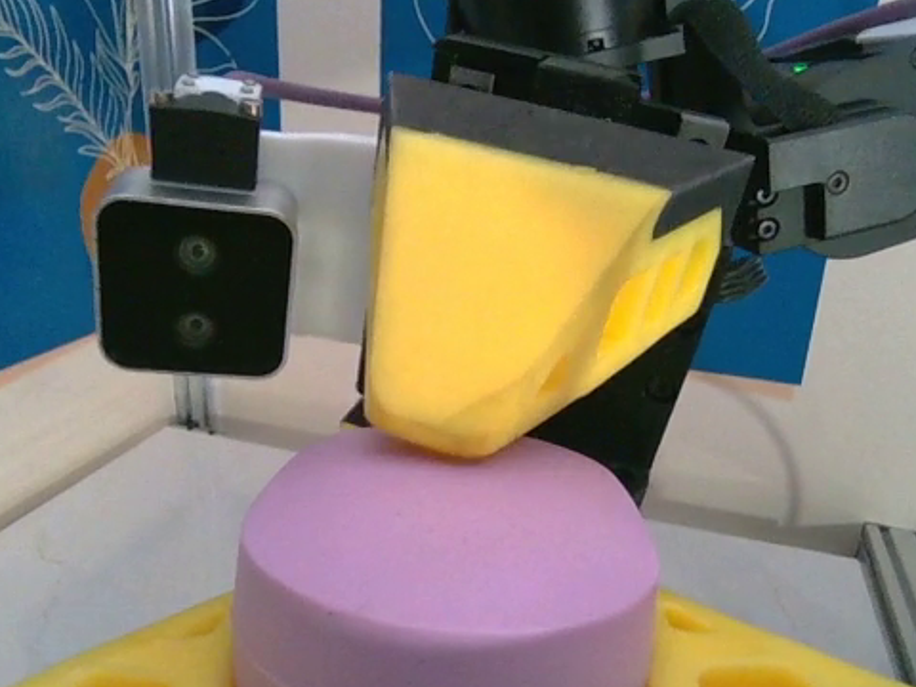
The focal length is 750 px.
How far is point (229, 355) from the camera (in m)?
0.17
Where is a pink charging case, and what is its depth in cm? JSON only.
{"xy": [445, 619], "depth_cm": 5.8}
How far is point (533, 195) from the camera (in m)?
0.09
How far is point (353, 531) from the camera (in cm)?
6.9
